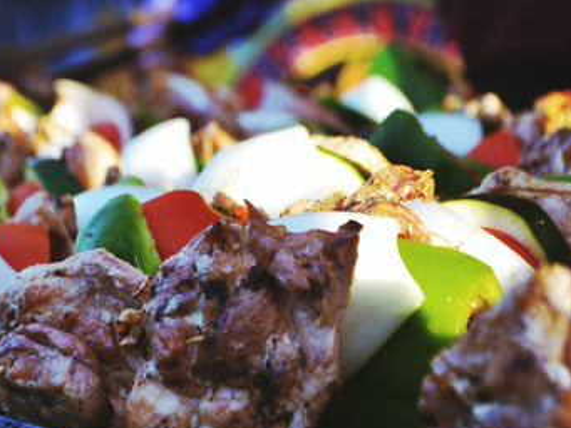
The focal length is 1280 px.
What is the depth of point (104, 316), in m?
0.32
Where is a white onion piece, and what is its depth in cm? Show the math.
Location: (369, 283)
Endpoints: (352, 213), (382, 343)
Span in pixels = √((382 - 352)² + (343 - 213)²) = 133 px
Actual span ≈ 3.1 cm
Distance from the camera = focal length · actual span / span in pixels = 1280 · 3.1 / 133 = 29.8 cm
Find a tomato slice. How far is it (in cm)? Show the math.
Location: (178, 219)
Endpoints: (153, 233), (210, 204)
Span in pixels = √((210 - 153)² + (233 - 204)²) = 64 px
Actual span ≈ 1.8 cm
Distance from the camera = focal length · actual span / span in pixels = 1280 · 1.8 / 64 = 36.0 cm
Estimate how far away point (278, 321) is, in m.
0.29
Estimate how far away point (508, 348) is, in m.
0.25
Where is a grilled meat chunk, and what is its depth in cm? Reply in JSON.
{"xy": [241, 345], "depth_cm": 28.9}
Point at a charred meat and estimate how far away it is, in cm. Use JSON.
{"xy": [565, 214], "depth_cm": 35.7}
